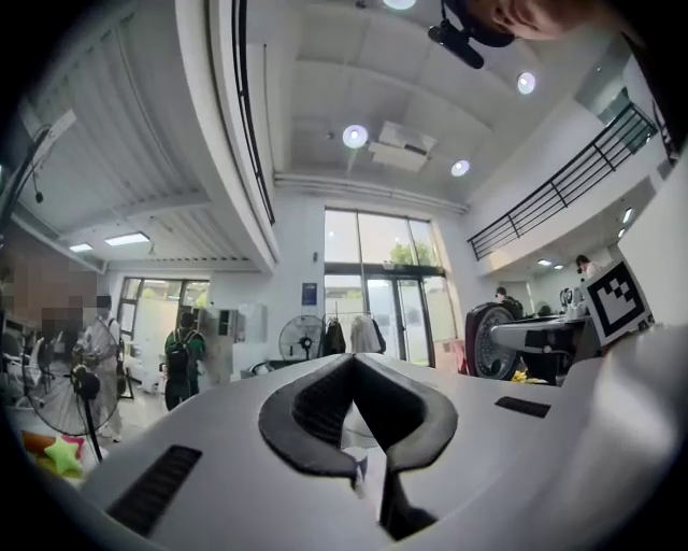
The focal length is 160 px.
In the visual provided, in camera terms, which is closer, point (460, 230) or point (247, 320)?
point (247, 320)

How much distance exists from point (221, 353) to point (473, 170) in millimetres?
7864

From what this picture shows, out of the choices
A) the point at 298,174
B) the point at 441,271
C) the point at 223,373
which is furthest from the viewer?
the point at 441,271

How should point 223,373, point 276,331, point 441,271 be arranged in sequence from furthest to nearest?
point 441,271, point 276,331, point 223,373

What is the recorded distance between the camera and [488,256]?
3880mm

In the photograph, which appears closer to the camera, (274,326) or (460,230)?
(274,326)

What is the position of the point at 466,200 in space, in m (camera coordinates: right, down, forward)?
(3.931, -2.530, 4.591)

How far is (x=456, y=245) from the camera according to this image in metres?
4.47

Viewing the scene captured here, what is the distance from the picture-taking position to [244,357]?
6.850 feet

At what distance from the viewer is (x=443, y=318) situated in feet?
12.74

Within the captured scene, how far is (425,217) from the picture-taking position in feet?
15.91

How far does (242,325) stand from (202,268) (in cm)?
160.7

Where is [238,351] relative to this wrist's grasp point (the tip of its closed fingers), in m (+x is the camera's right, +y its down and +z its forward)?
(-1.726, 1.119, 1.980)

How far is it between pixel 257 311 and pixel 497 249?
6.07 metres

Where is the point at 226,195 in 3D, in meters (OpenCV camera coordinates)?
(-1.134, -0.732, 1.200)

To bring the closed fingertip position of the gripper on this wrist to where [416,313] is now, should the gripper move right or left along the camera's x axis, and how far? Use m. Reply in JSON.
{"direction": "right", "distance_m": 1.615}

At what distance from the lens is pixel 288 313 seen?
9.474 feet

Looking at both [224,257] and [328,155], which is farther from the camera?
[328,155]

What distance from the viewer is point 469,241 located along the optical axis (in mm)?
4602

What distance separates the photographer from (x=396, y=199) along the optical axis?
4.38 m

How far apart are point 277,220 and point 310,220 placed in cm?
75.5

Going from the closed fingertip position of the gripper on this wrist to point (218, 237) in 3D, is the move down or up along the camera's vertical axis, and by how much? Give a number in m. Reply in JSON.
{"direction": "up", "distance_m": 0.660}

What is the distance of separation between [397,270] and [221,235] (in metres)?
3.72

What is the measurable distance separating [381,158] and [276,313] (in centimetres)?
424.4

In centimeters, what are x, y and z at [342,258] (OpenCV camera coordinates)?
(-17.9, -38.1, 379.3)

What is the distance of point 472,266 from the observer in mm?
4337

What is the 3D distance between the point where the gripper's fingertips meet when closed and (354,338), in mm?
3092
